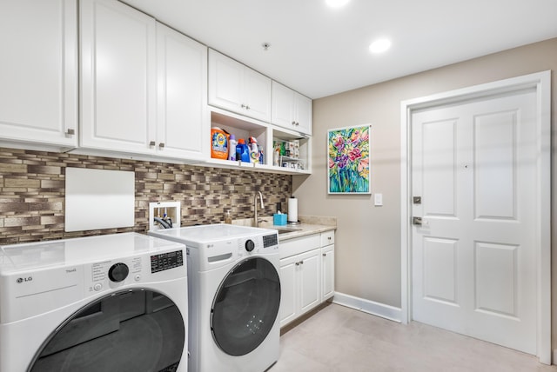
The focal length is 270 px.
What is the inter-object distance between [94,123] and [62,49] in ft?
1.23

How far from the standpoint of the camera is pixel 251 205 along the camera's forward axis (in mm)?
2828

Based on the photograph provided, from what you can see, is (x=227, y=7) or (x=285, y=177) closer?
(x=227, y=7)

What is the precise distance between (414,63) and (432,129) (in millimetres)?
619

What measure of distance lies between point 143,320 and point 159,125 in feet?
3.74

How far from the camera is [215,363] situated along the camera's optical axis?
1508mm

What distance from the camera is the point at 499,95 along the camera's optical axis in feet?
7.17

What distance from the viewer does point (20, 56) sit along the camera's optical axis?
4.04ft

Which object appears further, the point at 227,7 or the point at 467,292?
the point at 467,292

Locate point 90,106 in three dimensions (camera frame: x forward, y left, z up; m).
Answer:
(1.44, 1.00, 0.43)

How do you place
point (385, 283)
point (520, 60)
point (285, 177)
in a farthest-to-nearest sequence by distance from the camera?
1. point (285, 177)
2. point (385, 283)
3. point (520, 60)

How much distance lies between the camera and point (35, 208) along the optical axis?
1509 millimetres

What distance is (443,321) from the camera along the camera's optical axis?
2424mm

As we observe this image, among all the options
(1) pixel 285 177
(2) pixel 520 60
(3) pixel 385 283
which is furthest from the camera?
(1) pixel 285 177

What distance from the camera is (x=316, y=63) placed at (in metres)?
2.31

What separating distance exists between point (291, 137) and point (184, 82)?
1.57 meters

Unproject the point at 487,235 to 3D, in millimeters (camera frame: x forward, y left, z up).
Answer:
(2223, -1728, -406)

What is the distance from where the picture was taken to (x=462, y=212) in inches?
92.0

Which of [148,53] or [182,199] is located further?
[182,199]

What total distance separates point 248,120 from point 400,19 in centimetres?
131

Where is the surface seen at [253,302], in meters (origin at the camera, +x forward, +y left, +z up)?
(1.71, 0.16, -0.74)

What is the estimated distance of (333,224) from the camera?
2980 millimetres

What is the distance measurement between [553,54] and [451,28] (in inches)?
32.4
